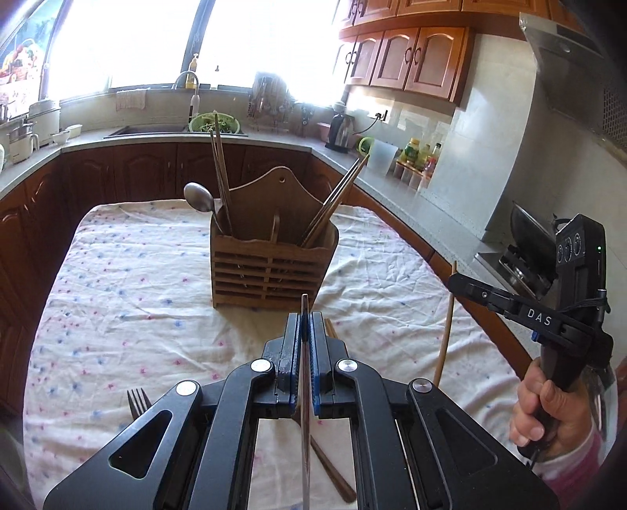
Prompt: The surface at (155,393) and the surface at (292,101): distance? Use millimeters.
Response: 1674mm

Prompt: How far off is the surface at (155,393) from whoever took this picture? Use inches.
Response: 7.7in

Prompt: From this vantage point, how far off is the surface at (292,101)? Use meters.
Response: 1.372m

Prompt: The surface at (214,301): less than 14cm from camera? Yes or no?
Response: no

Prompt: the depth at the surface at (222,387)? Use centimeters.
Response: 6.4cm

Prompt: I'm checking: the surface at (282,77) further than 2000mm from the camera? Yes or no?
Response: no

